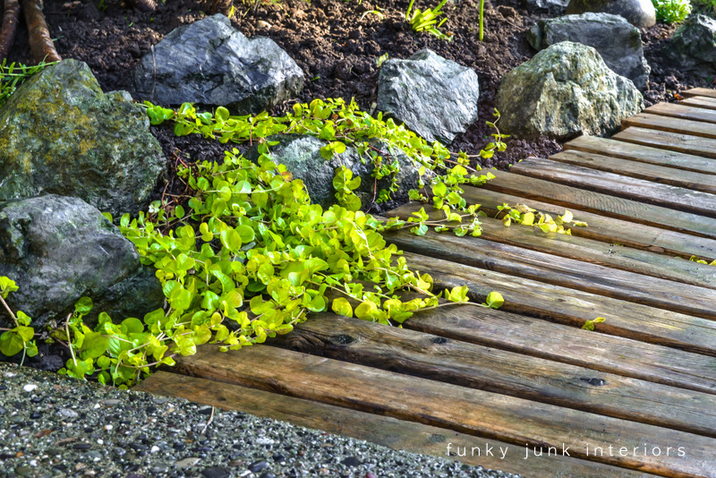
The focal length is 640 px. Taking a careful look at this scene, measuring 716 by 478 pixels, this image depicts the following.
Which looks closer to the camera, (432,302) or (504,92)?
(432,302)

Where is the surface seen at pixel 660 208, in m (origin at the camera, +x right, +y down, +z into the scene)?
(1.34, -0.14, 2.81)

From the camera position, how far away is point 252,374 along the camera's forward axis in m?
1.62

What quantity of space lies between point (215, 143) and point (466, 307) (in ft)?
4.22

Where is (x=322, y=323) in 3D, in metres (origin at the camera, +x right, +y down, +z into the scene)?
(-0.10, 0.25, 1.86)

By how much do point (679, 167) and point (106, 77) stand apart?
2846 mm

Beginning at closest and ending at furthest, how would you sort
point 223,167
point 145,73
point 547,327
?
point 547,327 → point 223,167 → point 145,73

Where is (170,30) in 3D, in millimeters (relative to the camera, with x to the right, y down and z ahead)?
(-962, -1067, 3264)

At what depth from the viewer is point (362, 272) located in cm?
212

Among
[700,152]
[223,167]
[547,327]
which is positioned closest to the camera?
[547,327]

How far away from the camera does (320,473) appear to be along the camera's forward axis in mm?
1258

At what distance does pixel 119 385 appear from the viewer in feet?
5.24

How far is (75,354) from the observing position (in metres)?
1.63

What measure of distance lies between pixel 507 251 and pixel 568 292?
32cm

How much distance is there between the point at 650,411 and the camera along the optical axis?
1.54m

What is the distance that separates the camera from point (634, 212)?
9.02ft

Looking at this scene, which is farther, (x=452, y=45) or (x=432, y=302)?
(x=452, y=45)

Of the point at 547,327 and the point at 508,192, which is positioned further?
the point at 508,192

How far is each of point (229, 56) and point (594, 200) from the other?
179cm

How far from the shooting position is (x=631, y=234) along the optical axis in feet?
8.37

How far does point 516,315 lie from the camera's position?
6.41 feet

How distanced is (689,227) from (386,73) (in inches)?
62.8

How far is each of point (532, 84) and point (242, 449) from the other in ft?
9.26
